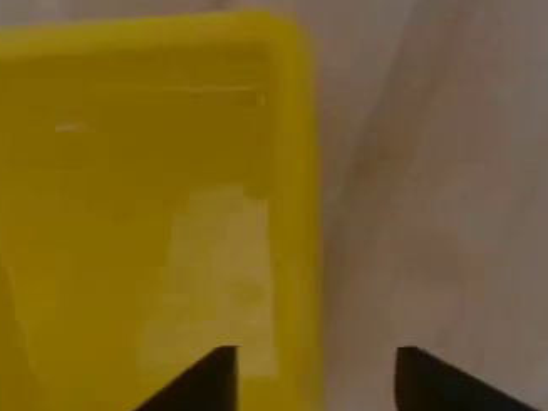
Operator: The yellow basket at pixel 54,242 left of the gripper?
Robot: yes
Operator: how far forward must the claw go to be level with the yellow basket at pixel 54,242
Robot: ~3.2 in
